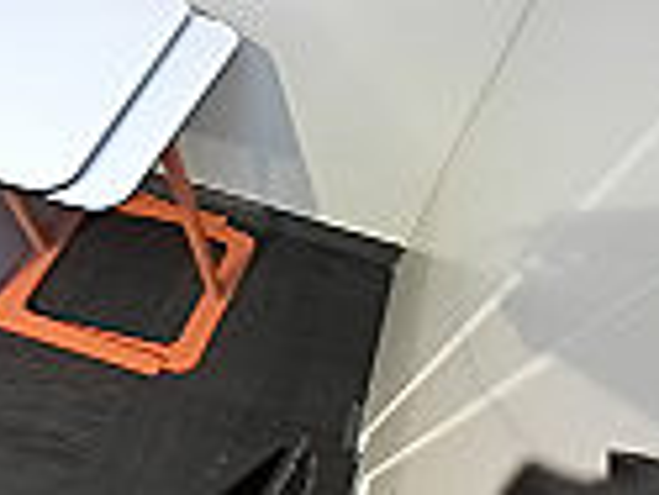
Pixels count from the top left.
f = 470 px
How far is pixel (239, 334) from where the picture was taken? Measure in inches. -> 46.5 inches
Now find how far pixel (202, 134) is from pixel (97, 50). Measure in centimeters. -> 48.6 centimeters
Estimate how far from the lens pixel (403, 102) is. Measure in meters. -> 0.959 meters
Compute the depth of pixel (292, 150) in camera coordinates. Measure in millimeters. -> 1138 millimeters
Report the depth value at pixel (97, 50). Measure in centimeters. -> 67.7 centimeters
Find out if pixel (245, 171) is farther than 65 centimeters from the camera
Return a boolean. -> true
